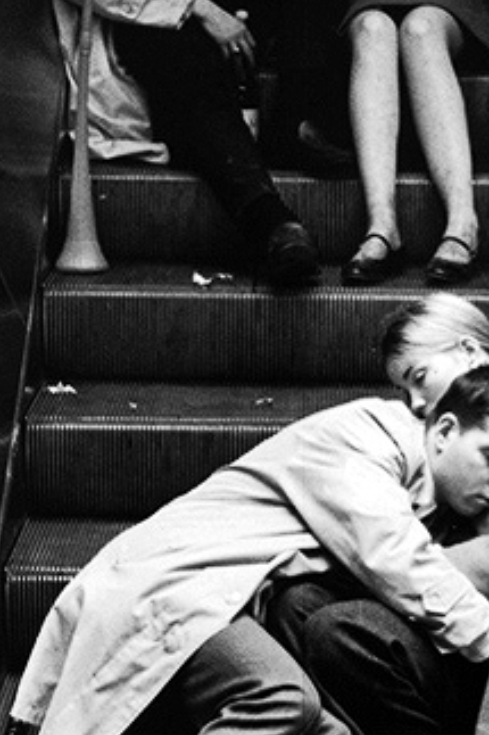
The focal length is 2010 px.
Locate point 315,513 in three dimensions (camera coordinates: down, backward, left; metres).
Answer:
(0.24, -3.35, -0.12)

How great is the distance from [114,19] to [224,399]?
1135mm

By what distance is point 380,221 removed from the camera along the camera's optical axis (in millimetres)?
4436

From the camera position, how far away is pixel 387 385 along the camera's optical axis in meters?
4.23

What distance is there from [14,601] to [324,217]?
1.38 metres

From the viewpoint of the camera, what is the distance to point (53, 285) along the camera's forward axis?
431cm

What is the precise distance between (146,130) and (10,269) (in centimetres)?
79

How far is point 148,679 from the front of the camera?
10.6 feet

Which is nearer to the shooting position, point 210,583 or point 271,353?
point 210,583

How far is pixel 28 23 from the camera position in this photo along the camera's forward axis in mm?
4716

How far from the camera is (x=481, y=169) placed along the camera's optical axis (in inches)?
187

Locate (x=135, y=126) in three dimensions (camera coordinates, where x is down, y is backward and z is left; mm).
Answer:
(-569, -4758, 257)

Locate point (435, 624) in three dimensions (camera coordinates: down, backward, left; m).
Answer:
(0.41, -3.22, -0.31)

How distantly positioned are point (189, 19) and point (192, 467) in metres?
1.31

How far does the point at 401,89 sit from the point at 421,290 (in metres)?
0.74

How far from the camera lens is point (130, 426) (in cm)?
394

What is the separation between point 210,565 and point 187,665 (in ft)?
0.57

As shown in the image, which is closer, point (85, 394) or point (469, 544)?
point (469, 544)

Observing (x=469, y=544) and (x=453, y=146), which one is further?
(x=453, y=146)

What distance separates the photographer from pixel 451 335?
140 inches

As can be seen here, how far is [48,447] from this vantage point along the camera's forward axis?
3.97m
